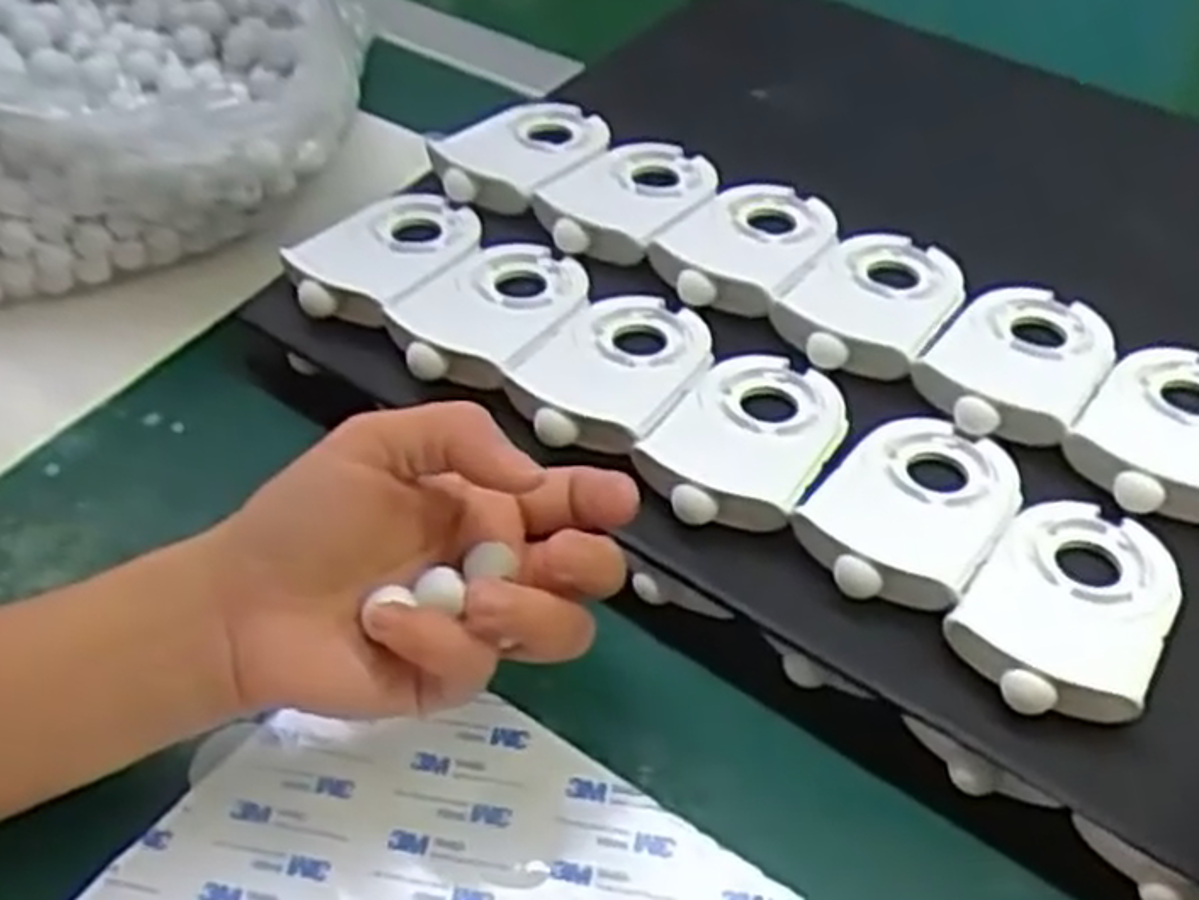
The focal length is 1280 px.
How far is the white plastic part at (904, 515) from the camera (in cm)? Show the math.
Endpoints: (991, 439), (847, 596)
Actual span ≈ 7.0 cm
Span in the image = √((991 − 847)² + (596 − 439)²) = 213 px
Depth = focal length × actual span / span in the image = 1280 × 7.0 / 213 = 42.1 cm
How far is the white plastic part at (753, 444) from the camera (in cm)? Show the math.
Endpoints: (822, 374), (679, 520)
Actual span ≈ 7.1 cm
Span in the image = √((822 − 679)² + (520 − 374)²) = 204 px
Depth = focal length × actual span / span in the image = 1280 × 7.1 / 204 = 44.5 cm
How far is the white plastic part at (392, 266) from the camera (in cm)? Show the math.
Endpoints: (299, 305), (477, 216)
Actual span ≈ 8.0 cm
Span in the image = √((477 − 299)² + (305 − 216)²) = 199 px
Depth = focal length × actual span / span in the image = 1280 × 8.0 / 199 = 51.5 cm
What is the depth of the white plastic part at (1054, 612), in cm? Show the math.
Endpoints: (944, 617), (1176, 617)
Actual span ≈ 7.2 cm
Span in the image = 1176 − 944 = 232 px
Depth = focal length × actual span / span in the image = 1280 × 7.2 / 232 = 39.7 cm
